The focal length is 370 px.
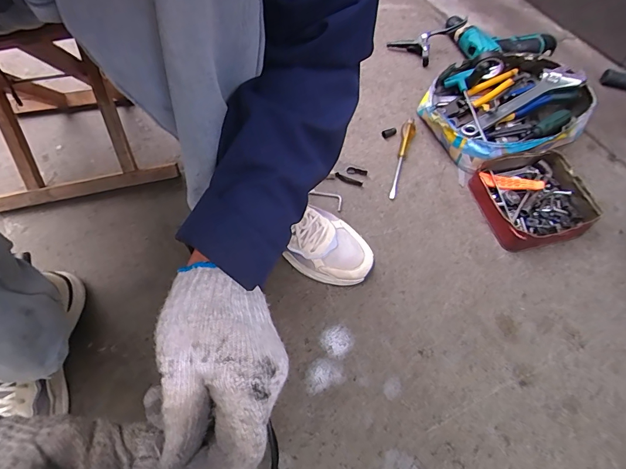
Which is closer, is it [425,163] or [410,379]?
[410,379]

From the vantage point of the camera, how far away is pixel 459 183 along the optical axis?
27.01 inches

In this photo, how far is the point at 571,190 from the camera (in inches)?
24.15

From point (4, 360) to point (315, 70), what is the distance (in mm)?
389

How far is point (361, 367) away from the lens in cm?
51.6

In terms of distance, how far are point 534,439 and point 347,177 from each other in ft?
1.571

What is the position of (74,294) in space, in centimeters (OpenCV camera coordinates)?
(-34.5, 8.7, 53.5)

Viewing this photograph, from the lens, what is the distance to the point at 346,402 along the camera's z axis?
49.4 cm

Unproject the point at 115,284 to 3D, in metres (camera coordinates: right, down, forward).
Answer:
(-0.304, 0.076, 0.570)

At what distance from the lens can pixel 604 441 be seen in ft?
1.513

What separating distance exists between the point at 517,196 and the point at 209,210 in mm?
551

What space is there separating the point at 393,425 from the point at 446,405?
0.075 metres

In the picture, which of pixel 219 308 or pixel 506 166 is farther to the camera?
pixel 506 166

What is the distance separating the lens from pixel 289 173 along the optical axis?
0.950 feet

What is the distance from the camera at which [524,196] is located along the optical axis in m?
0.627

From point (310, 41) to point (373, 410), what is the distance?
440 millimetres

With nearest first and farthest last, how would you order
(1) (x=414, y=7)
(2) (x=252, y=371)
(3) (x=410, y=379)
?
(2) (x=252, y=371), (3) (x=410, y=379), (1) (x=414, y=7)

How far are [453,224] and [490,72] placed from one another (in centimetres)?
36.5

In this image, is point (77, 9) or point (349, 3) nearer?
point (77, 9)

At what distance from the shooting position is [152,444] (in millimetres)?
278

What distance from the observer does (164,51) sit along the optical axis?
0.230 m

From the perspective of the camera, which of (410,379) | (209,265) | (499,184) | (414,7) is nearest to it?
(209,265)

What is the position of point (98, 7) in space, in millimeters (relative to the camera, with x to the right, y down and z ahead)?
(-130, -137, 223)
